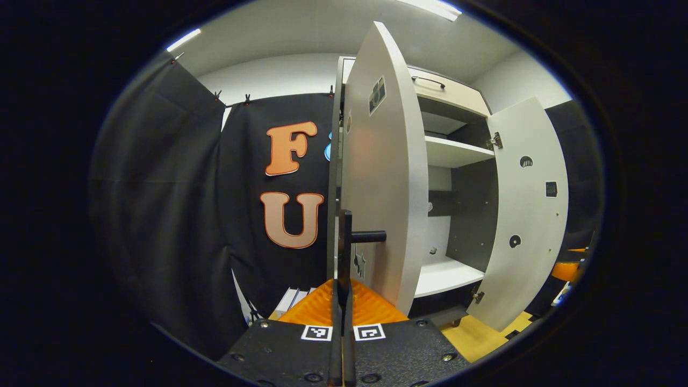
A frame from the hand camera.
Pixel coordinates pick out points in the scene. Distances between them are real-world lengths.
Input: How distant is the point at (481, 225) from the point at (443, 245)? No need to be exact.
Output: 10 in
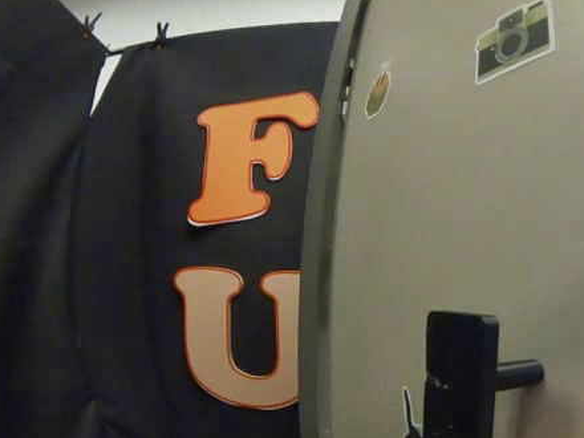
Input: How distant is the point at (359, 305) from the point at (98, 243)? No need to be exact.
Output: 32 in
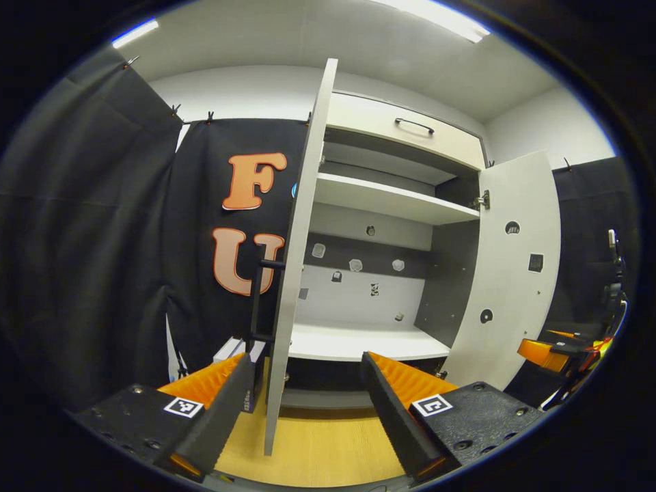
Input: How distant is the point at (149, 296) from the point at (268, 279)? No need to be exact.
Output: 22 in
